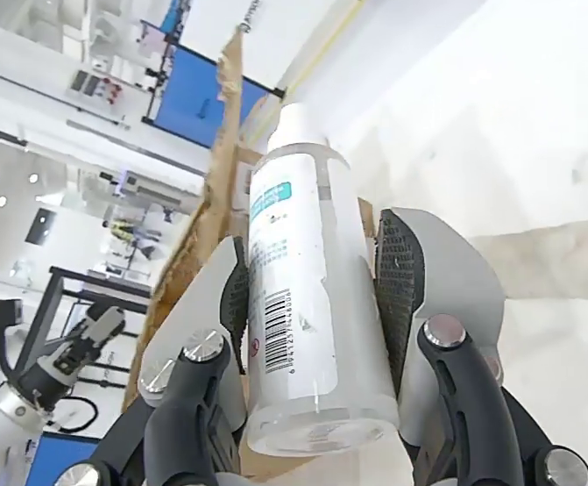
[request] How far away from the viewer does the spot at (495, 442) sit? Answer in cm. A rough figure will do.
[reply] ~6 cm
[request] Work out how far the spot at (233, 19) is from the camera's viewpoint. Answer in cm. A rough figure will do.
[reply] ~345 cm
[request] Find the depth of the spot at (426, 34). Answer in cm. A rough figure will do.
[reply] ~197 cm
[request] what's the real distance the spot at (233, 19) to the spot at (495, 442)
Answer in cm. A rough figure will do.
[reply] ~389 cm
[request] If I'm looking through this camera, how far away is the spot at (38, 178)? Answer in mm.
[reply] ~5834 mm
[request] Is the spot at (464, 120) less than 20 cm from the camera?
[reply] no
